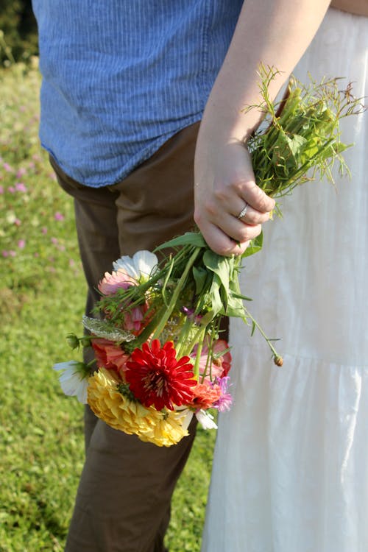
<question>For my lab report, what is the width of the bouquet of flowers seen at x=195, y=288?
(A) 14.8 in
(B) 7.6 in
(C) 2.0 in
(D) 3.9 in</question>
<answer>(B) 7.6 in</answer>
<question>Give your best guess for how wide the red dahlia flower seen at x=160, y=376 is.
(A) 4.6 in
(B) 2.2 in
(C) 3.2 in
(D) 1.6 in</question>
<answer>(C) 3.2 in</answer>
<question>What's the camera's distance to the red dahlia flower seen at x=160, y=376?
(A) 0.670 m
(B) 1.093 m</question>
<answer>(B) 1.093 m</answer>
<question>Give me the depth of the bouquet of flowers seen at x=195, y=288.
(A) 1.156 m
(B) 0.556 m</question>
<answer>(A) 1.156 m</answer>
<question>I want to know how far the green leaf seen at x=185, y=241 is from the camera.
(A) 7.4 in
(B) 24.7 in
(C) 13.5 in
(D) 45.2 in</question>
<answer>(D) 45.2 in</answer>
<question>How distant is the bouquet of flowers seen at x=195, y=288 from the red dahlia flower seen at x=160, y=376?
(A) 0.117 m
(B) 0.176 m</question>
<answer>(A) 0.117 m</answer>
